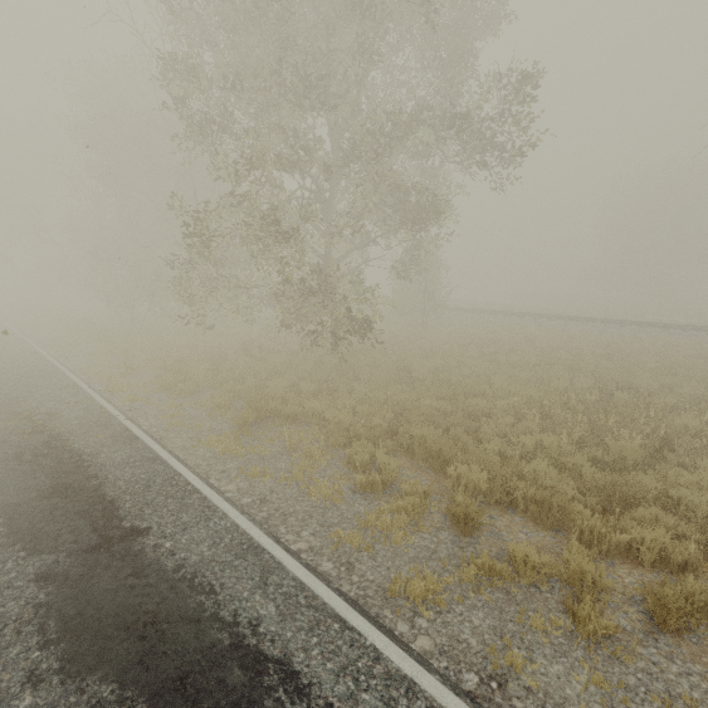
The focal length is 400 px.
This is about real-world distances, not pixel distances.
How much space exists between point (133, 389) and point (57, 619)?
9361 mm

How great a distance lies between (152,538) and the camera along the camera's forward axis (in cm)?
530

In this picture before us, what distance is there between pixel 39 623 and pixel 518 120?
46.4ft

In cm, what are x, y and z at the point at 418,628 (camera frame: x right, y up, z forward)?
(68, -294, 441)

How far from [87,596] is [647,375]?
1600cm

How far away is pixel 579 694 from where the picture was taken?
3.82 meters

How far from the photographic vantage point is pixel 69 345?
18.8 m

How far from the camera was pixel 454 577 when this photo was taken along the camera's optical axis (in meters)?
5.16

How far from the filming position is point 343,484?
723 centimetres

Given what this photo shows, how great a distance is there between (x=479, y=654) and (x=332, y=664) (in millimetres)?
1515

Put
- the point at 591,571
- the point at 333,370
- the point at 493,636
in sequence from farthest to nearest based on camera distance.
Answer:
the point at 333,370 > the point at 591,571 > the point at 493,636

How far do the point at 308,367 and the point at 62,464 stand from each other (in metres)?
8.89

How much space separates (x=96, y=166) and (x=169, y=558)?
24.6 metres

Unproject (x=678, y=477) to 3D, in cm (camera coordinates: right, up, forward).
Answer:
(549, -209, 712)

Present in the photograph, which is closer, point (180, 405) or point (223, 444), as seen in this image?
point (223, 444)

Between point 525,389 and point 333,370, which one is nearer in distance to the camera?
point 525,389

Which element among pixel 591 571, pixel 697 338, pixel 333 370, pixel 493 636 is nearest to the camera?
pixel 493 636

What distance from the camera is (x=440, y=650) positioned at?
4154 millimetres

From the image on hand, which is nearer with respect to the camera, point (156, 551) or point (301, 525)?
point (156, 551)

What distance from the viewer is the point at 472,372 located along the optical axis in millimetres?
14216

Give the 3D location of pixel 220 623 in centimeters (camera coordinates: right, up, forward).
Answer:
(-136, -274, 410)
